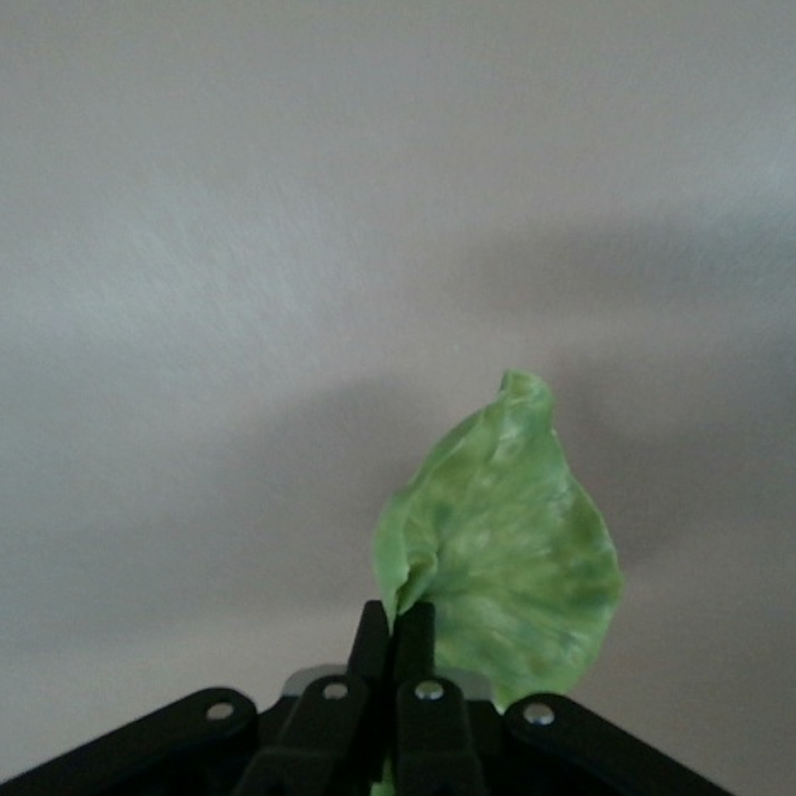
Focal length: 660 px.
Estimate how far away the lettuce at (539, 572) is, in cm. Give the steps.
Physical size ~ 6.4 cm
Edge pixels: (422, 464), (605, 633)
Size in pixels = sqrt((605 - 422)**2 + (633 - 464)**2) = 249 px
Distance = focal length * physical size / size in pixels = 660 * 6.4 / 249 = 17.0 cm
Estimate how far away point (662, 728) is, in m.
0.294
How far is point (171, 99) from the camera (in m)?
0.257
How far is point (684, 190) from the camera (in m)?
0.257
